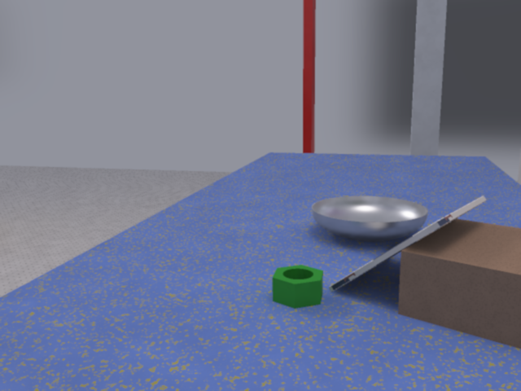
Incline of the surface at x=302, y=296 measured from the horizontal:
90 deg
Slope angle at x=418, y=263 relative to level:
90 deg
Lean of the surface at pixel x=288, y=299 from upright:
0 deg
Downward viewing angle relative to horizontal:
12 deg
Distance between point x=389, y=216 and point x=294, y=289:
27.0 cm
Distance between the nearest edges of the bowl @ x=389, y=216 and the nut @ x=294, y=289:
11.3 cm
